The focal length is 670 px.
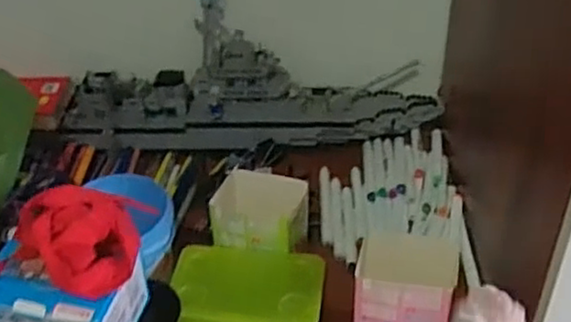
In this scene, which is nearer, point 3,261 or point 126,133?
point 3,261

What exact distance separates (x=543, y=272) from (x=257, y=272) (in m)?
0.312

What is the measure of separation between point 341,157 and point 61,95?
18.00 inches

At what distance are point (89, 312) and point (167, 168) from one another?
424 mm

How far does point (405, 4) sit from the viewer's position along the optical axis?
1.010m

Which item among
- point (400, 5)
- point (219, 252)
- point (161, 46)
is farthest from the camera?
point (161, 46)

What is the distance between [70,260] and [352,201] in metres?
0.459

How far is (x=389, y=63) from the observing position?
3.424 ft

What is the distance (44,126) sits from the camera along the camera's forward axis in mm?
1040

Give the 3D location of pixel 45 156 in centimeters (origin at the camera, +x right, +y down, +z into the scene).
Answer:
(-38.0, -0.7, 105.5)

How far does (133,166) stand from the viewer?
1.031 meters

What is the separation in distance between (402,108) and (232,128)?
10.24 inches

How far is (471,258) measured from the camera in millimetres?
857

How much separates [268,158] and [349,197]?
0.147m

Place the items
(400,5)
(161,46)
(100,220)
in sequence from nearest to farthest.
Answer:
(100,220) → (400,5) → (161,46)

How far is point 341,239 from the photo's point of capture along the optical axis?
89.6 cm

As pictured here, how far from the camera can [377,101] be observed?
1.026 meters

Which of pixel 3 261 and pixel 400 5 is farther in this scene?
pixel 400 5

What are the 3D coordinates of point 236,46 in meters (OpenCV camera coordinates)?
(-0.072, -0.167, 0.980)

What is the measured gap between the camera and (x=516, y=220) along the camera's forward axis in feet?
2.287

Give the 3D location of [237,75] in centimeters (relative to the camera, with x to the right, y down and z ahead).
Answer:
(-7.1, -12.8, 100.5)

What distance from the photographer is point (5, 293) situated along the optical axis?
24.69 inches

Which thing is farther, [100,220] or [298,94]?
[298,94]
